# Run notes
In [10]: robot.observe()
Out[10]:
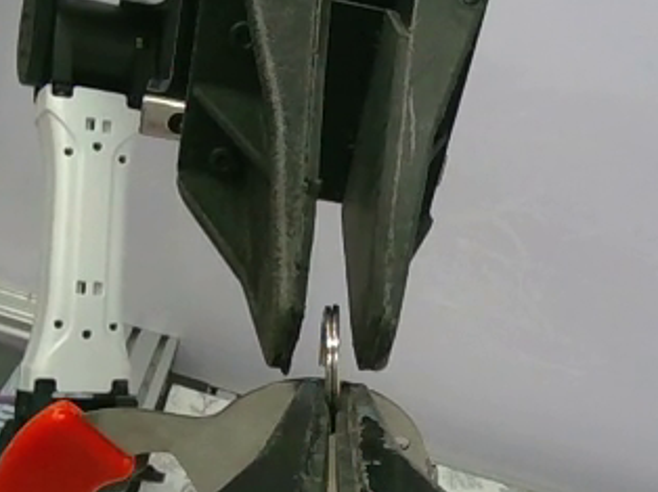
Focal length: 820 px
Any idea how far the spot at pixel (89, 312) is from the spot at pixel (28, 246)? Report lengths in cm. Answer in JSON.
{"estimate_cm": 34}

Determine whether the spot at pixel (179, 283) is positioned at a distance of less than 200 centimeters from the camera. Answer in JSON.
{"estimate": true}

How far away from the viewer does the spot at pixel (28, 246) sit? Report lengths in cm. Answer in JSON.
{"estimate_cm": 82}

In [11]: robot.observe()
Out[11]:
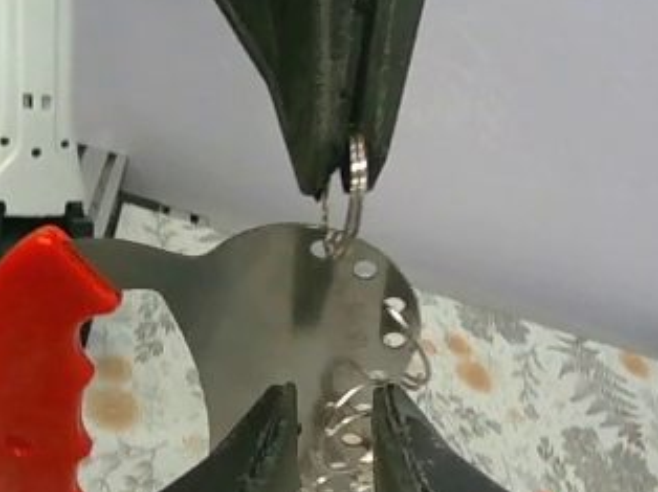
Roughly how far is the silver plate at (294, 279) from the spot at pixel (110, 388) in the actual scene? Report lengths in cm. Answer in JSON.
{"estimate_cm": 49}

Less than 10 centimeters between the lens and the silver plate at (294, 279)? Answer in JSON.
{"estimate": false}

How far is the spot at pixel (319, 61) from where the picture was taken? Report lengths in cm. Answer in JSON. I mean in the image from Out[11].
{"estimate_cm": 13}

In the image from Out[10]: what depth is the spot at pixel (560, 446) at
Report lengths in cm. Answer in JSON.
{"estimate_cm": 91}

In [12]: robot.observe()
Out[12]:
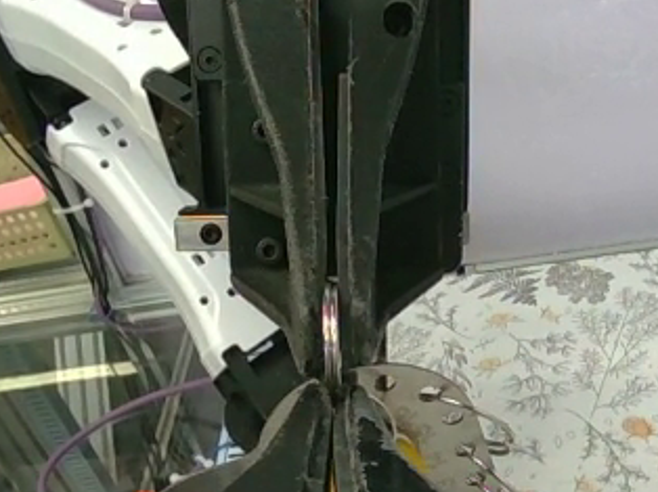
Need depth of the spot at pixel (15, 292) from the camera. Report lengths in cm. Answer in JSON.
{"estimate_cm": 95}

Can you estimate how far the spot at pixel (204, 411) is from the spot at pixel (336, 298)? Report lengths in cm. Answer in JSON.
{"estimate_cm": 59}

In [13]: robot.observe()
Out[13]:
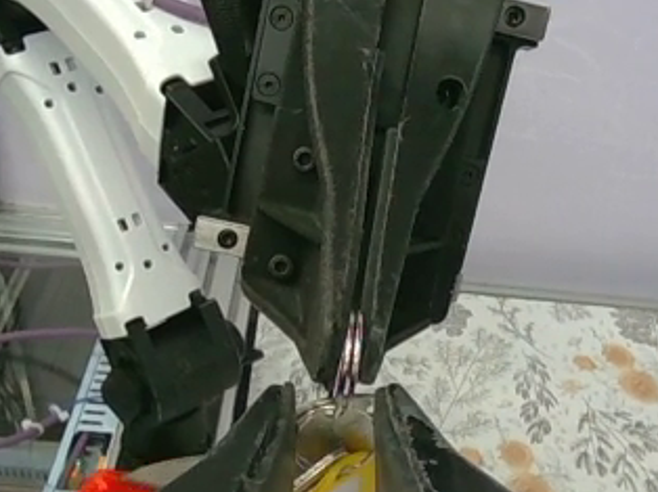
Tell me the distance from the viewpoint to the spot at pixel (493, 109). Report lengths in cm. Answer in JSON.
{"estimate_cm": 24}

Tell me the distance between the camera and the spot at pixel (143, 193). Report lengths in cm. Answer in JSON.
{"estimate_cm": 54}

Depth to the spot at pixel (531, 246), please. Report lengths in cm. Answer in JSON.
{"estimate_cm": 88}

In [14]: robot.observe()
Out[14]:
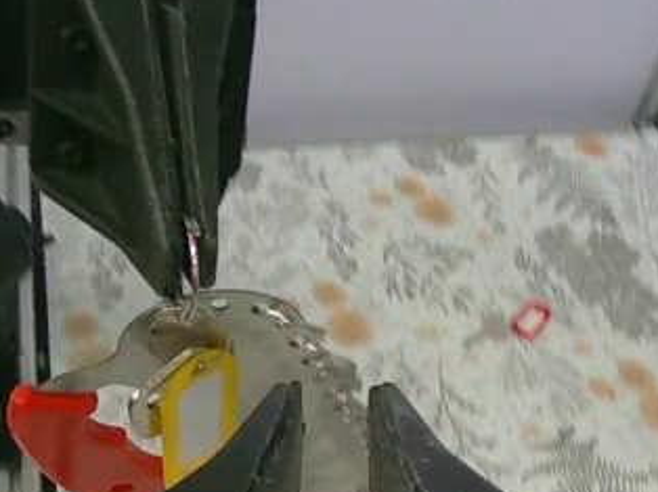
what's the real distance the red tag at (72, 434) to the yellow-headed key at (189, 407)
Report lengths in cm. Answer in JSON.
{"estimate_cm": 4}

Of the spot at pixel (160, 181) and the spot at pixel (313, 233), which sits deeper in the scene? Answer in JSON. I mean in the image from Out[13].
{"estimate": "spot at pixel (160, 181)"}

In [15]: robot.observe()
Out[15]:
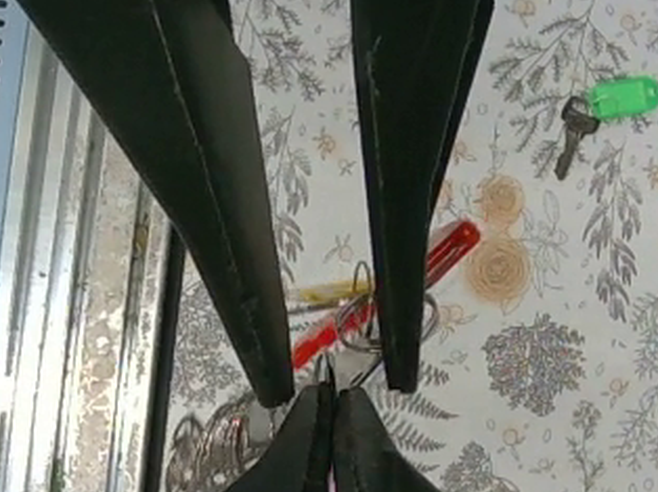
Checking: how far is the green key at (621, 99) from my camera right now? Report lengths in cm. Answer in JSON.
{"estimate_cm": 50}

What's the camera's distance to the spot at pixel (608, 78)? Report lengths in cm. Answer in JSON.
{"estimate_cm": 50}

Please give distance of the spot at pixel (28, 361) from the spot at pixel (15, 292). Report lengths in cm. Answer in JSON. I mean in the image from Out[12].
{"estimate_cm": 14}

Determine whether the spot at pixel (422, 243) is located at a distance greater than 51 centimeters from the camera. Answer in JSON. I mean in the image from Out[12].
{"estimate": false}

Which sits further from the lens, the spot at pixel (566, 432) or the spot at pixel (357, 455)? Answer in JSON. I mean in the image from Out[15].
{"estimate": "spot at pixel (566, 432)"}

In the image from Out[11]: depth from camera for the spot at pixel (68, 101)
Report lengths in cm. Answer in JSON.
{"estimate_cm": 49}

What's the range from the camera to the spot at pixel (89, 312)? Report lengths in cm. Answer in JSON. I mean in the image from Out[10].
{"estimate_cm": 52}

